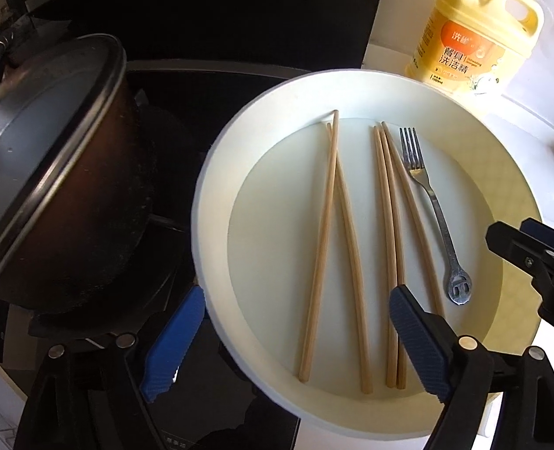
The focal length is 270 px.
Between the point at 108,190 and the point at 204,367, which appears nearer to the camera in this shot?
the point at 108,190

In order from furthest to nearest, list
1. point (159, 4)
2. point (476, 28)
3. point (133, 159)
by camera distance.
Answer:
1. point (159, 4)
2. point (476, 28)
3. point (133, 159)

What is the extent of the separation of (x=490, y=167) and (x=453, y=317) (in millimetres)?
155

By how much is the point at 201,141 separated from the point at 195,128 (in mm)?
25

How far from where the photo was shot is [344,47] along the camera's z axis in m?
0.263

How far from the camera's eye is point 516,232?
10.4cm

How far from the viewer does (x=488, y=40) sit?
0.171 meters

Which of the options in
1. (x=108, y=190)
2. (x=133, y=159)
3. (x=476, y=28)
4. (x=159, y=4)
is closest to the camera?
(x=108, y=190)

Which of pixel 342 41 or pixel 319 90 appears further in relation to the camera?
pixel 342 41

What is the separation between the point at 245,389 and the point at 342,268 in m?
0.122

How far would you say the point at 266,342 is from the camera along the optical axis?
0.174 metres

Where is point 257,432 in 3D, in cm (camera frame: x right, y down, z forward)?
(-1.9, 16.4, 16.6)

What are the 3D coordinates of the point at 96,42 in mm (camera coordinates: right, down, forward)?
(-121, -116, 114)

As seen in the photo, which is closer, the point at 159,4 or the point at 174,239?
the point at 174,239

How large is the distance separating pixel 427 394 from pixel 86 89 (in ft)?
0.935

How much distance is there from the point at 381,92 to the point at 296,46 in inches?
5.21

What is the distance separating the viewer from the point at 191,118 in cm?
28.8

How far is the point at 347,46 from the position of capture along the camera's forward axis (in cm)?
26.0

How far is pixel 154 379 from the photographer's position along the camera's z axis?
0.213 ft

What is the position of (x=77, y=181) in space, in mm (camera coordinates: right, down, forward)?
(-87, -18, 93)

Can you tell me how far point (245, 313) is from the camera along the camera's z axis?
18.3 centimetres

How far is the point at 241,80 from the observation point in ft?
1.034

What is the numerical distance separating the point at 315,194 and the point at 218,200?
0.267ft
